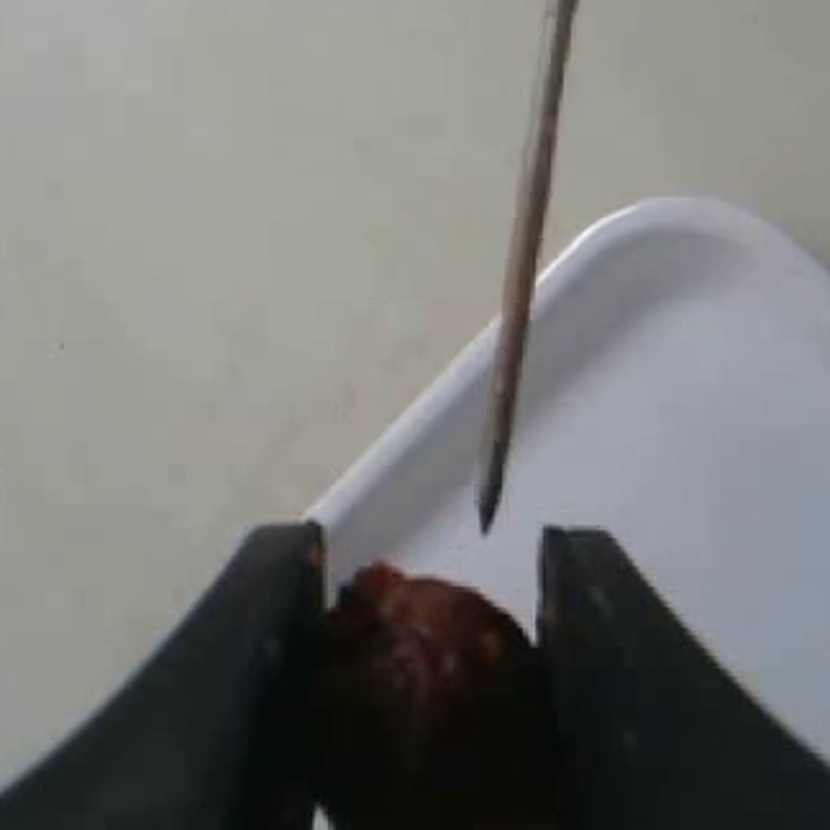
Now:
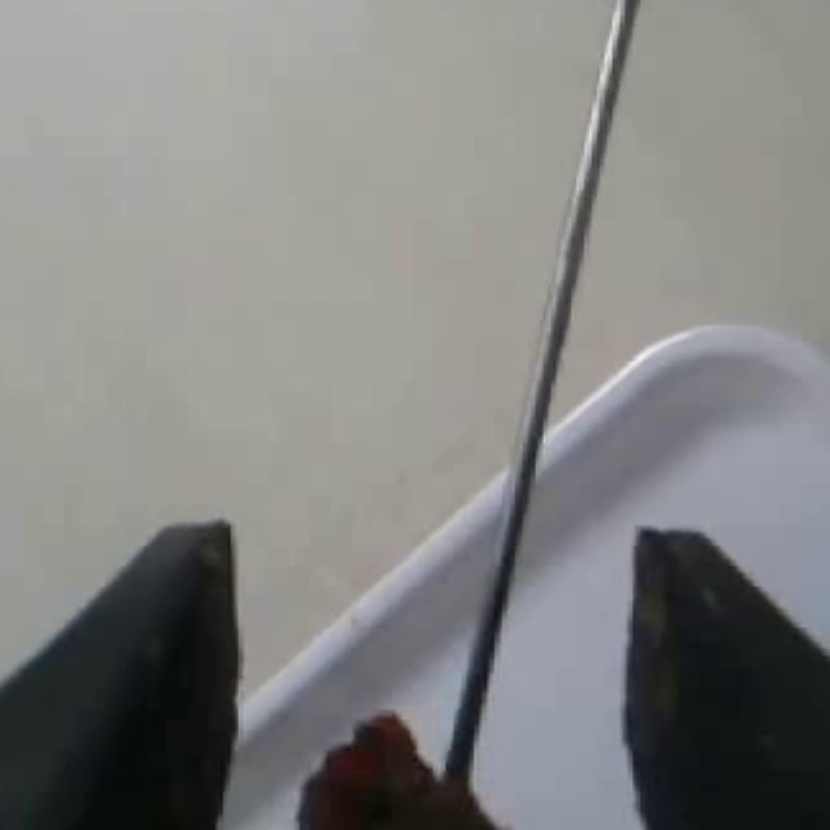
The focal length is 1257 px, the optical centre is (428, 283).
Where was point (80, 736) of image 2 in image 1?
on the gripper
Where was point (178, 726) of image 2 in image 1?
on the gripper
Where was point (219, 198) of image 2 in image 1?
[138, 103]
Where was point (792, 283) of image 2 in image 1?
[737, 149]
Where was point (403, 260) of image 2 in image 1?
[334, 154]
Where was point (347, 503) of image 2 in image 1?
[294, 410]
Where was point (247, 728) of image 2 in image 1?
hidden
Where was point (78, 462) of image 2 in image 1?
[16, 387]
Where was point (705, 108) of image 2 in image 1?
out of view
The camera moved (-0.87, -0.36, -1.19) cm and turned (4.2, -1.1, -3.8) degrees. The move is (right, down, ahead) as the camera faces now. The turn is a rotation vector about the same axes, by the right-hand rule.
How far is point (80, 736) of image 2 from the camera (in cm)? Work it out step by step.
Same point in image 1: it moves with the camera, so can't triangulate
Estimated depth ≈ 8.0 cm
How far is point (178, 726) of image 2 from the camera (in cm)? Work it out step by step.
Same point in image 1: it moves with the camera, so can't triangulate
Estimated depth ≈ 10.2 cm
